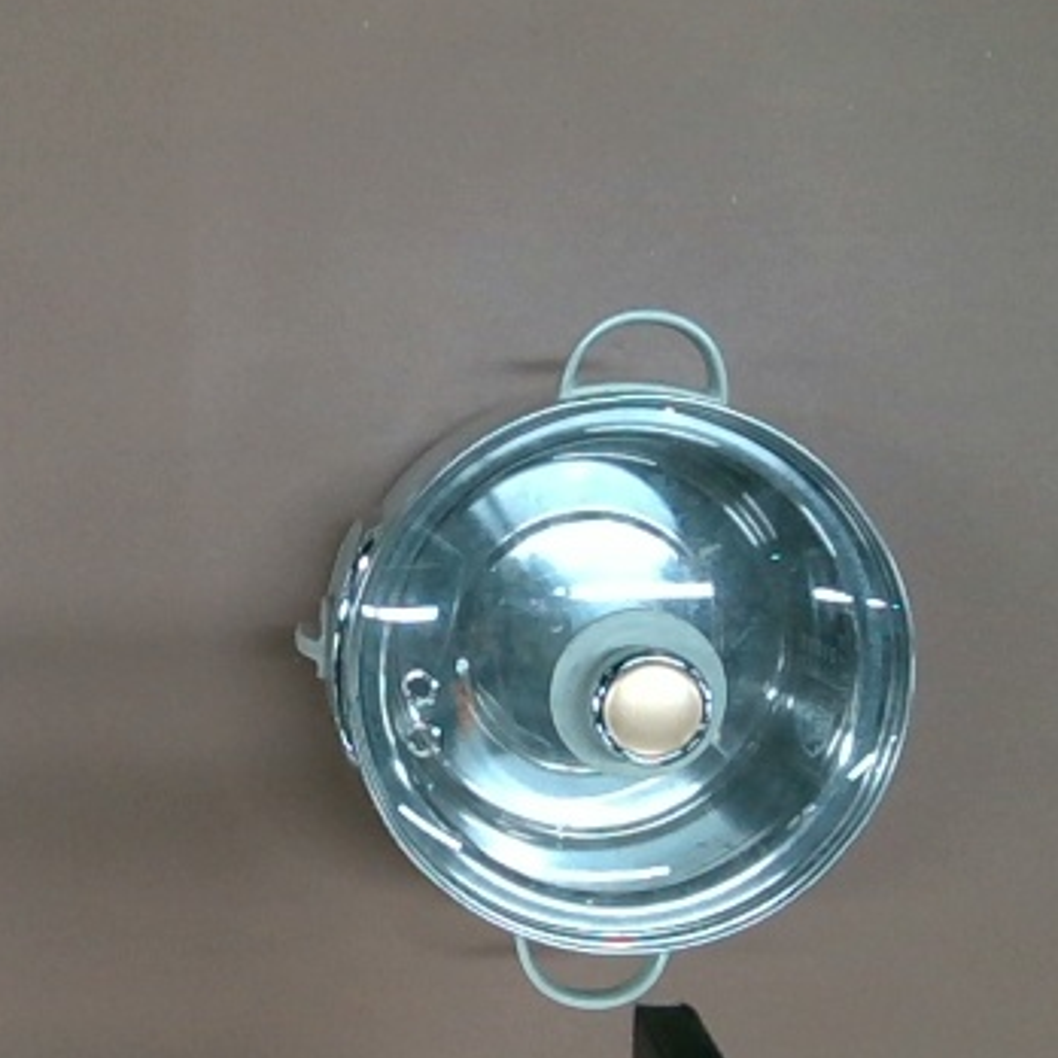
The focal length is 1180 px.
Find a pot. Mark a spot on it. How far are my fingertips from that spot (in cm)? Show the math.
Where the fingertips would meet: at (288, 1029), depth ≈ 16.4 cm
Pot: at (630, 670), depth ≈ 45.0 cm
Forward = object depth − fingertip depth = 45.0 − 16.4 = 28.6 cm
Right of the fingertips ≈ 11.2 cm
Down from the fingertips ≈ -3.3 cm
Straight-line distance = √(forward² + right² + down²) = √(28.6² + 11.2² + (-3.3)²) = 30.9 cm
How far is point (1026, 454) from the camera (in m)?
0.611
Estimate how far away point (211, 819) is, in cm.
64.4
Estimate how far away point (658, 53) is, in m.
0.592
